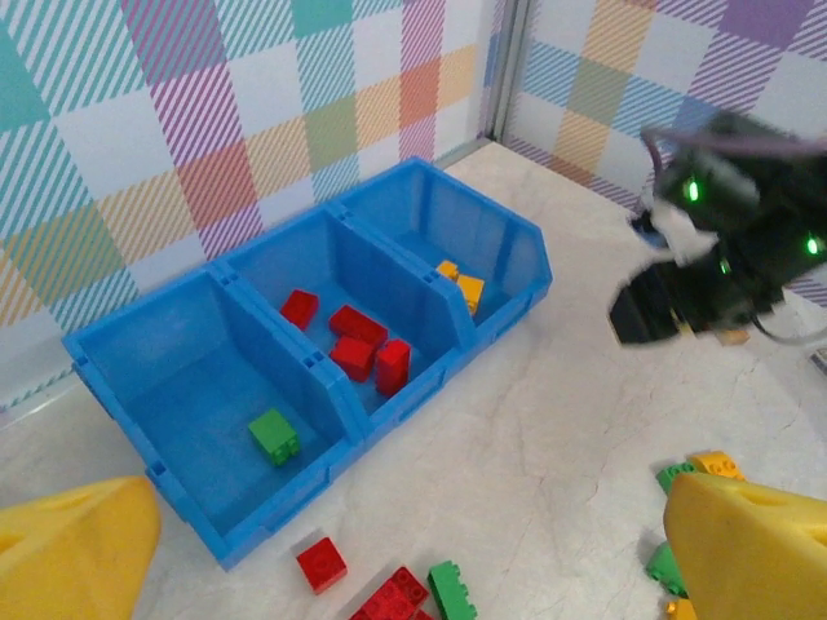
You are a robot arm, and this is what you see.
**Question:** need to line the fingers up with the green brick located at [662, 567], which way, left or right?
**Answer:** To grasp the green brick located at [662, 567], the jaws have to slide right.

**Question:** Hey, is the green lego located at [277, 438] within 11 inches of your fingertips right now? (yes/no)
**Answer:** no

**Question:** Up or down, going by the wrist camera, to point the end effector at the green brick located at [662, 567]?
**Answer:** To aim directly at the green brick located at [662, 567], the end effector must shift, in its own camera frame, down.

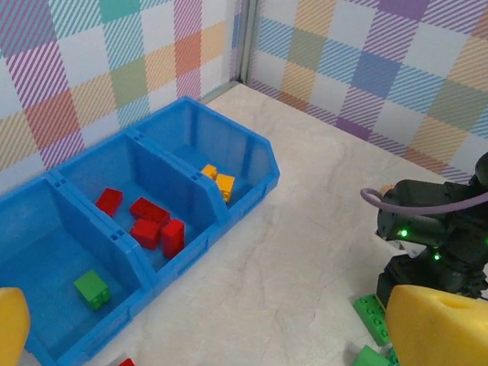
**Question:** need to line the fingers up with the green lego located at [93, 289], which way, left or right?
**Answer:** To grasp the green lego located at [93, 289], the jaws have to slide left.

